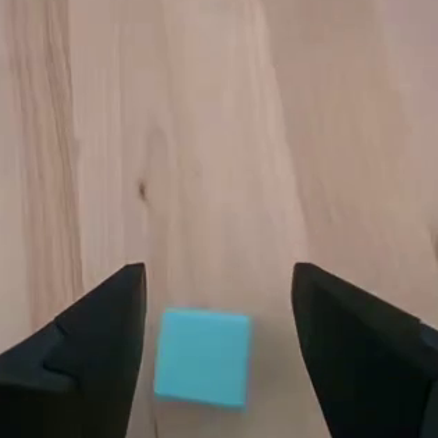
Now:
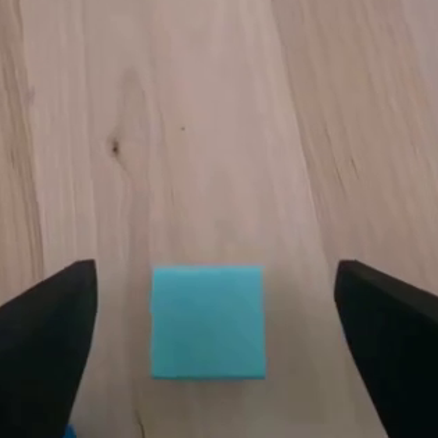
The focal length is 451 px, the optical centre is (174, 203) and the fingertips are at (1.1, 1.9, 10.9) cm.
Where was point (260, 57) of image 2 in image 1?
[264, 116]
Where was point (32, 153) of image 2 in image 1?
[77, 192]
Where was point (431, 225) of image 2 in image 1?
[410, 259]
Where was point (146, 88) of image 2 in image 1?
[169, 141]
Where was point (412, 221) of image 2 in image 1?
[393, 256]
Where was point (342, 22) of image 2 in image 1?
[337, 87]
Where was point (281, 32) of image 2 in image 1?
[283, 95]
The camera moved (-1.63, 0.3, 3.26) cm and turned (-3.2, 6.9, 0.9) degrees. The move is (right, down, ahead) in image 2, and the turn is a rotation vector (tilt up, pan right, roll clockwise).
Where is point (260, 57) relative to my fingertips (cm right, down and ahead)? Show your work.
Match in image 1: (264, 116)
Lens distortion: small
Without the rotation = (264, 116) rotated by (3.2, -6.9, -0.9) degrees = (208, 90)
Disparity in x = 208 - 260 = -52 px
Pixels from centre = 208 - 174 = 34 px
Depth = (focal length · move right - pixels from centre · move ahead) / disparity = (451 · (-1.63) - 34 · 3.26) / (-52) = (-735.13 - 110.84) / (-52) = -845.97 / (-52) = 16.3 cm
Right of the camera = (x - centre x) · depth / focal length = (260 - 174) · 16.3 / 451 = 3.1 cm
Down from the camera = (y - centre y) · depth / focal length = (57 - 203) · 16.3 / 451 = -5.3 cm
From the fingertips = (right, down, depth) - fingertips = (3.1, -5.3, 16.3) - (1.1, 1.9, 10.9) = (2.0, -7.2, 5.4) cm
Is that point where the fingertips would close? no
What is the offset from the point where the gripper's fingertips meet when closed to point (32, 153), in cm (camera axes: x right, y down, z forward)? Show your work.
Match in image 1: (77, 192)
Lens distortion: small
Without the rotation = (77, 192) rotated by (3.2, -6.9, -0.9) degrees = (18, 168)
Disparity in y = 168 - 153 = 15 px
Pixels from centre = 168 - 203 = -35 px
Depth = (focal length · move down - pixels from centre · move ahead) / disparity = (451 · 0.3 - (-35) · 3.26) / 15 = (135.3 - (-114.1)) / 15 = 249.4 / 15 = 16.6 cm
Right of the camera = (x - centre x) · depth / focal length = (32 - 174) · 16.6 / 451 = -5.2 cm
Down from the camera = (y - centre y) · depth / focal length = (153 - 203) · 16.6 / 451 = -1.8 cm
From the fingertips = (right, down, depth) - fingertips = (-5.2, -1.8, 16.6) - (1.1, 1.9, 10.9) = (-6.3, -3.7, 5.7) cm
Is that point where the fingertips would close? no
